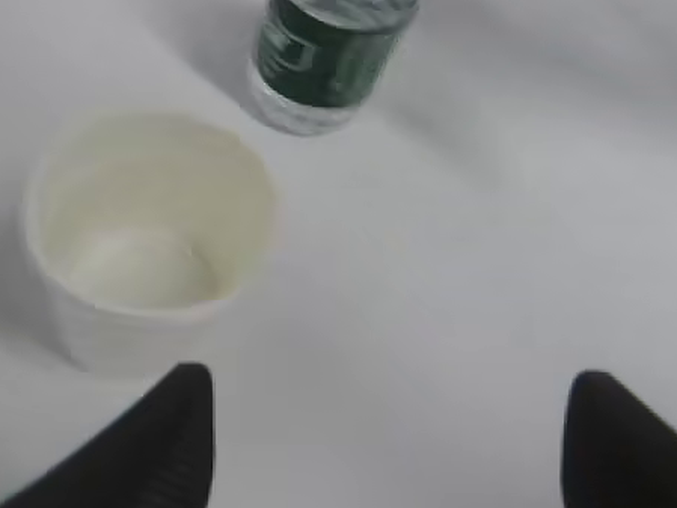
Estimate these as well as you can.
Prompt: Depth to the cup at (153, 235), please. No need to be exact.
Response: Maybe 310 millimetres.

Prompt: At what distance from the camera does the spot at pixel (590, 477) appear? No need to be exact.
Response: About 100 millimetres.

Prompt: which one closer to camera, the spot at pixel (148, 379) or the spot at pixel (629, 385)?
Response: The spot at pixel (148, 379) is nearer.

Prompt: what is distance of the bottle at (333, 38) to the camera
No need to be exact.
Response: Roughly 298 millimetres.

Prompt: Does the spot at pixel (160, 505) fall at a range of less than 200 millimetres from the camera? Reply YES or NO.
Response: YES.

